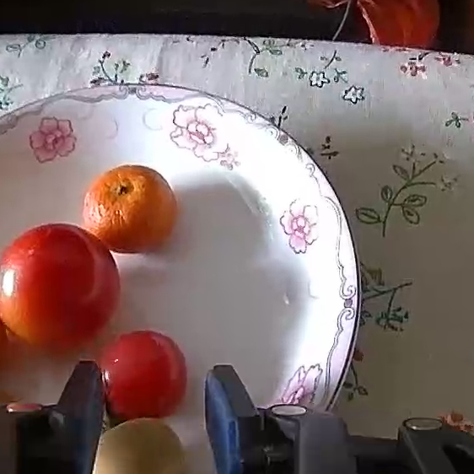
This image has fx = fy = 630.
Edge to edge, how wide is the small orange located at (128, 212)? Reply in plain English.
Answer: The estimated width of the small orange located at (128, 212) is 0.033 metres.
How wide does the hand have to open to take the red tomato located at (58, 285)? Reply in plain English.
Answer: From the image, the width of the red tomato located at (58, 285) is estimated at 0.040 metres.
